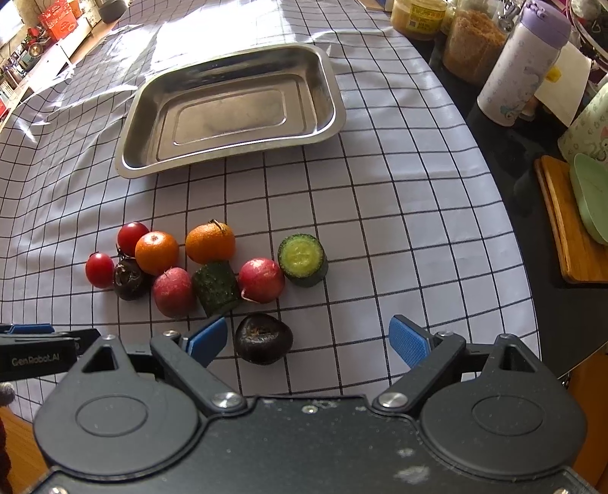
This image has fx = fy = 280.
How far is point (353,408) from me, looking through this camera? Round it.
2 inches
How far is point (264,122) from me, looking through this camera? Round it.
12 inches
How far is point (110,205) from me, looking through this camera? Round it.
11 inches
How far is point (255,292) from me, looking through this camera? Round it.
8 inches
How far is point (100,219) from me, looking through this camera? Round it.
10 inches
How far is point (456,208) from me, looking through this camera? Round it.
10 inches
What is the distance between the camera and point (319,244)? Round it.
8 inches
